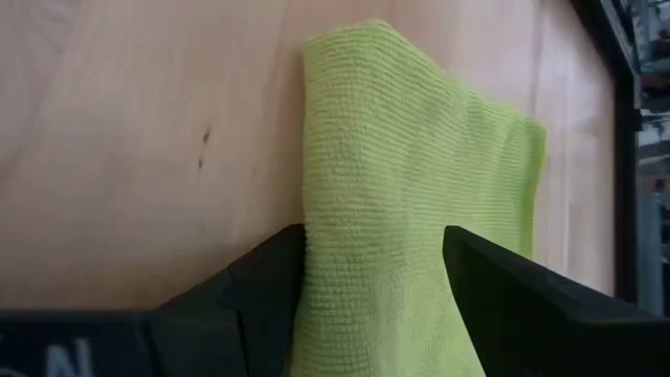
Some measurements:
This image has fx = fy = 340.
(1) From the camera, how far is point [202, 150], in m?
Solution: 0.076 m
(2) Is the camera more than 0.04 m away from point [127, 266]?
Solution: Yes
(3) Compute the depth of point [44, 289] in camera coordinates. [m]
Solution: 0.061 m
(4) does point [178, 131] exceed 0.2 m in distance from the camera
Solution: No
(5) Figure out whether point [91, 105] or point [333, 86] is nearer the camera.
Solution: Point [91, 105]
